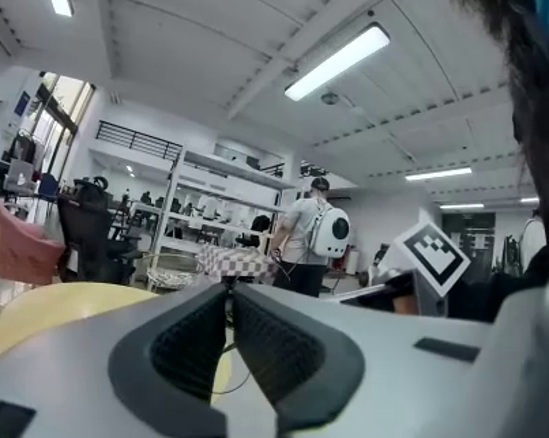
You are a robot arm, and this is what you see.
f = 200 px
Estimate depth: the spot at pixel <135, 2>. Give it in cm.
Around 97.0 centimeters.
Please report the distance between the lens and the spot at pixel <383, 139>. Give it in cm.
Around 305.0 centimeters.
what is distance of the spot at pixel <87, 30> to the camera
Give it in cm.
Around 108.4 centimeters.
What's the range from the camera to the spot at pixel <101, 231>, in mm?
Around 1026 millimeters.
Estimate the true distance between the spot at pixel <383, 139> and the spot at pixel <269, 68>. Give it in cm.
Around 212.2 centimeters.
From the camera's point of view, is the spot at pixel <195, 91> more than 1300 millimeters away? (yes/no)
Yes.
